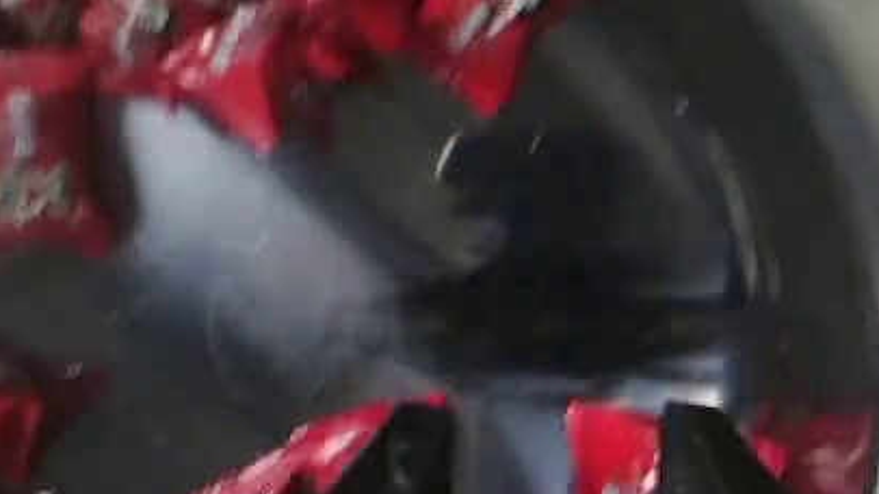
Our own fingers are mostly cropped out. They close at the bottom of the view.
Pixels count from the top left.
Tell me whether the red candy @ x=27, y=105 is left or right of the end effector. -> Left
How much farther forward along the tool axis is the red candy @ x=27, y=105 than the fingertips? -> 0.094 m
